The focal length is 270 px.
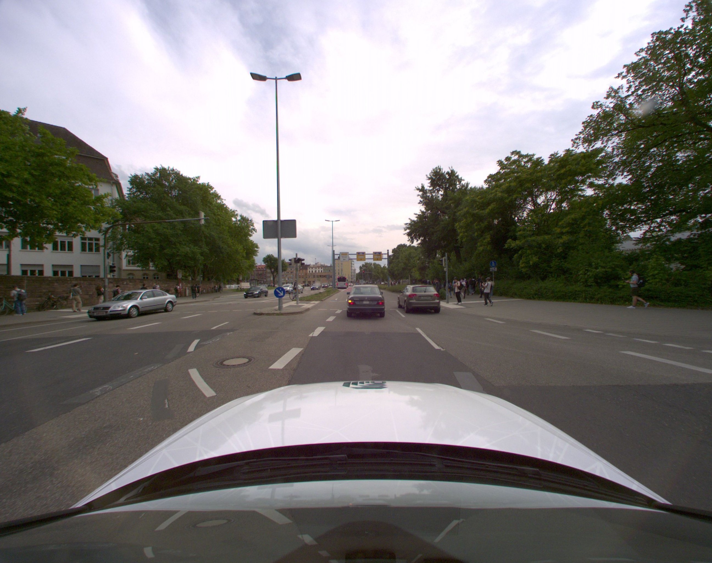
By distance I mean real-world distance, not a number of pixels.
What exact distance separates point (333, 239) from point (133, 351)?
4170 cm

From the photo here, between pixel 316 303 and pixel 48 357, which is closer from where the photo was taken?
pixel 48 357

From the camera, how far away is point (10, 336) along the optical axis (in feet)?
29.0

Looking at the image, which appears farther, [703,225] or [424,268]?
[424,268]

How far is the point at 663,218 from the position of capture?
58.9 feet

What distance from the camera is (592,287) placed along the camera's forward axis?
15242 millimetres

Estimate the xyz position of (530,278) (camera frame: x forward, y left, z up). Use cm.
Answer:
(2096, -1334, 12)

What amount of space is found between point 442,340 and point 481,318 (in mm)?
5155

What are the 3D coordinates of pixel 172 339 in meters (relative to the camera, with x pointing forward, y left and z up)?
(7.29, 5.17, -1.60)

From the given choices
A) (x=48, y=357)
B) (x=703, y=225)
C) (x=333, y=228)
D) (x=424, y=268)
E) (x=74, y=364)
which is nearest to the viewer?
(x=74, y=364)

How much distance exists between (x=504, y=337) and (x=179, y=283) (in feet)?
128

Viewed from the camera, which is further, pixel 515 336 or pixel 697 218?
pixel 697 218

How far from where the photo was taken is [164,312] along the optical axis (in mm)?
15214

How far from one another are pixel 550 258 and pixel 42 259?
51.7 metres

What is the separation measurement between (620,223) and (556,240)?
24.2 feet

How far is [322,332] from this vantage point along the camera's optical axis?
7995 mm

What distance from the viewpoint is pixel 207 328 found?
8677mm

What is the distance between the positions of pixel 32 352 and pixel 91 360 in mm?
2507

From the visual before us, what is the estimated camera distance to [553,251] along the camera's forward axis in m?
18.4

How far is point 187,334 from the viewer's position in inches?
310

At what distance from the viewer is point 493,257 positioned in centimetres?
2919

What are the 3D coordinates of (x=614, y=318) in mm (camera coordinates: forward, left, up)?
(10286, -9784, -1465)

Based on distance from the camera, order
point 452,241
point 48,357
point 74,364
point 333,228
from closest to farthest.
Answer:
1. point 74,364
2. point 48,357
3. point 452,241
4. point 333,228
